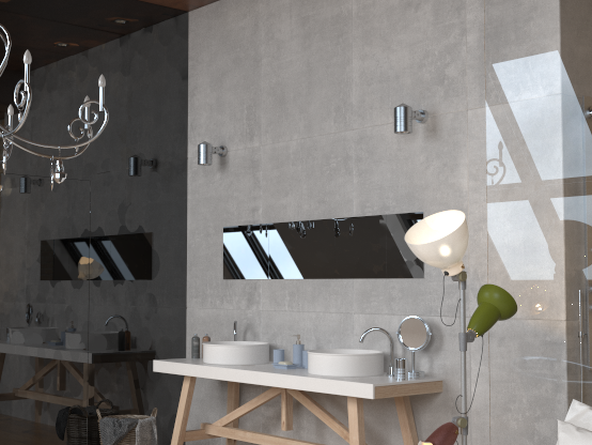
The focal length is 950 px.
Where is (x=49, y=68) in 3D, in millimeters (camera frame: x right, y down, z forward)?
(-1685, -1049, 6402)

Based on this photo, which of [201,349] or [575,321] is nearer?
[575,321]

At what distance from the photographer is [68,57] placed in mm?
6507

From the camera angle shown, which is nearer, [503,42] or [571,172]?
[571,172]

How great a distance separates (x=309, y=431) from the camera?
19.8 ft

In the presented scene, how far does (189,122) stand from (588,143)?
148 inches

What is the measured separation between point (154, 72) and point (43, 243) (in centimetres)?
157

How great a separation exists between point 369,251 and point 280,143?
110cm

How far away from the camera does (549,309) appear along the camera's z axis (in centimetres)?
409

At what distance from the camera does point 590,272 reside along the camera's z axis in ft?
13.0

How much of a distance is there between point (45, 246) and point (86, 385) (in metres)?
1.01

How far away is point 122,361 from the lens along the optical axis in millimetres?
6679

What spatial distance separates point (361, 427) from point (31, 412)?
2.37 meters

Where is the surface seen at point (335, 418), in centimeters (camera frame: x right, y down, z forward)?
(23, 114, 554)

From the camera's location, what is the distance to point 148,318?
6846mm

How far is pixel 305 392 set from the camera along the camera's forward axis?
6092 millimetres

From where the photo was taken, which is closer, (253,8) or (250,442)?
(250,442)

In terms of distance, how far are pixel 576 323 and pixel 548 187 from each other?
23.1 inches

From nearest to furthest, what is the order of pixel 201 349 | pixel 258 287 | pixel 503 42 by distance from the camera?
pixel 503 42, pixel 258 287, pixel 201 349

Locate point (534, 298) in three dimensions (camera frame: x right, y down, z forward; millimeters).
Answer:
(1027, 330, 4151)

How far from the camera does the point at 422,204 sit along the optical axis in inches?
215

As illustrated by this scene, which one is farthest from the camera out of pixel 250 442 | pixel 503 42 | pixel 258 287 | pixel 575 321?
pixel 258 287

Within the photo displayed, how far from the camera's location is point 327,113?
606 cm
